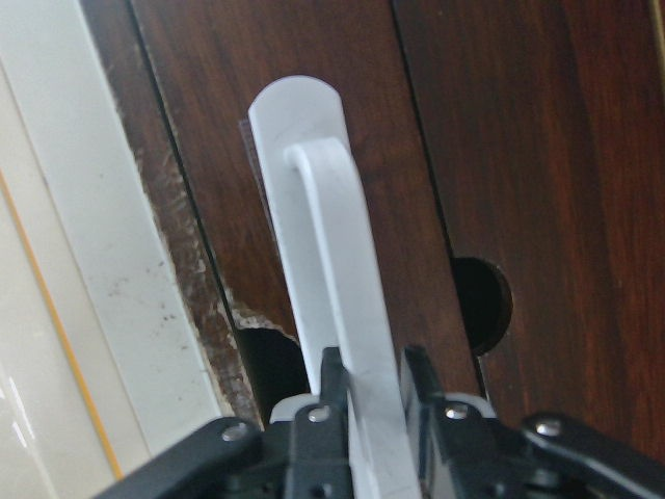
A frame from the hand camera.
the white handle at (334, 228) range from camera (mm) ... 127
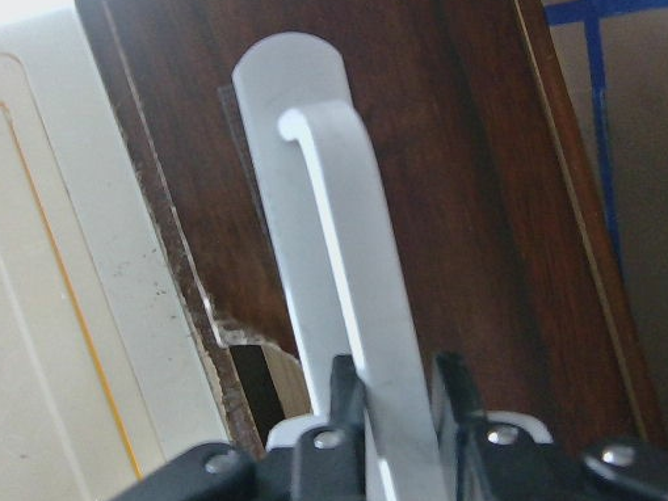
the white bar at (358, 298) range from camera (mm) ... 132
